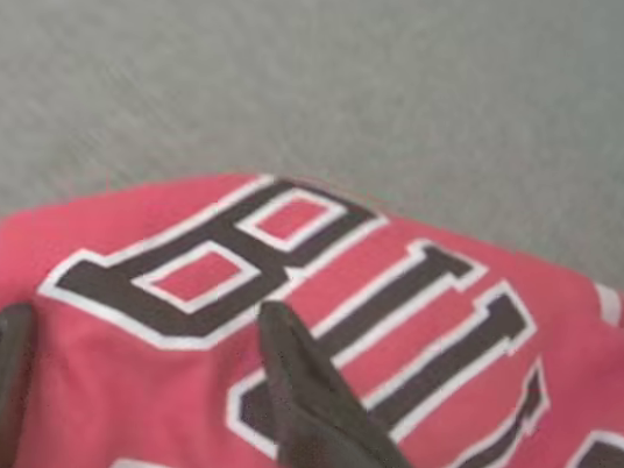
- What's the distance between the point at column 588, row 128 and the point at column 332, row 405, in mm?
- My estimate is 201 mm.
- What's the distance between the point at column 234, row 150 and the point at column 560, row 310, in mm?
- My estimate is 89 mm.
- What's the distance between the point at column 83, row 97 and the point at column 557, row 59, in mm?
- My estimate is 195 mm.
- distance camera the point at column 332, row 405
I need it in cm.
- I'd estimate 8.5 cm.
